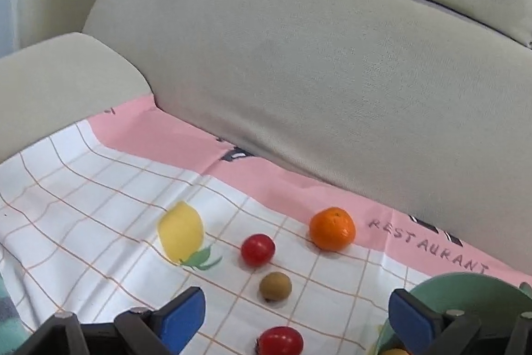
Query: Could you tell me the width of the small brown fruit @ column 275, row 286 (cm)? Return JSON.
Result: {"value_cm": 2.8}
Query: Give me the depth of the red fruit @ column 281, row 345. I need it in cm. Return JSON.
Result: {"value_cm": 25.0}
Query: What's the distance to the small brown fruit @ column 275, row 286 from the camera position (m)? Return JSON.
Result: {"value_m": 0.292}
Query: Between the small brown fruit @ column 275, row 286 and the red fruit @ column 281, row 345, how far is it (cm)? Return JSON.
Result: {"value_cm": 5.6}
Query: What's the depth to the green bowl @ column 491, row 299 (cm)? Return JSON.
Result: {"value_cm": 26.1}
